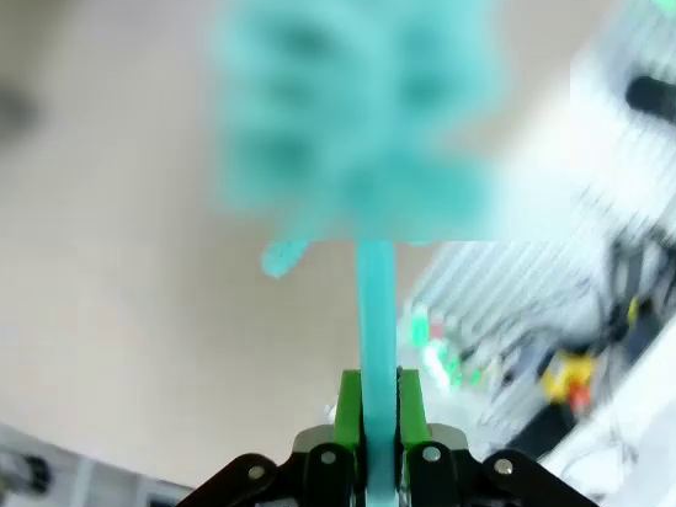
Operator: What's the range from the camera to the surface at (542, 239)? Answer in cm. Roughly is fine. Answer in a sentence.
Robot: Measured from the camera, the surface at (542, 239) is 60 cm away.
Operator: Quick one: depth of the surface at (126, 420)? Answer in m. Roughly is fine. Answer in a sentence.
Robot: Looking through the camera, the surface at (126, 420) is about 0.46 m away.
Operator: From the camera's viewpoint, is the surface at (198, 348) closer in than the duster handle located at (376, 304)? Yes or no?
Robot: No.
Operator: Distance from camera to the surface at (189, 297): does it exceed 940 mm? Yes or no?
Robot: No.
